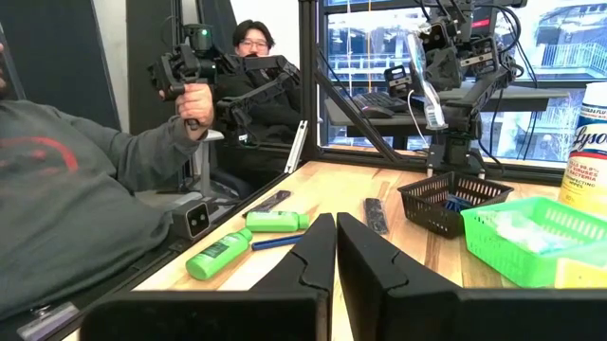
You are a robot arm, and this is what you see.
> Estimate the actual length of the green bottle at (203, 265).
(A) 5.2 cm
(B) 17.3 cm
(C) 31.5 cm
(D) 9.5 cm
(D)
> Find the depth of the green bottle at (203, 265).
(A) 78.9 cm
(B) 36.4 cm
(B)
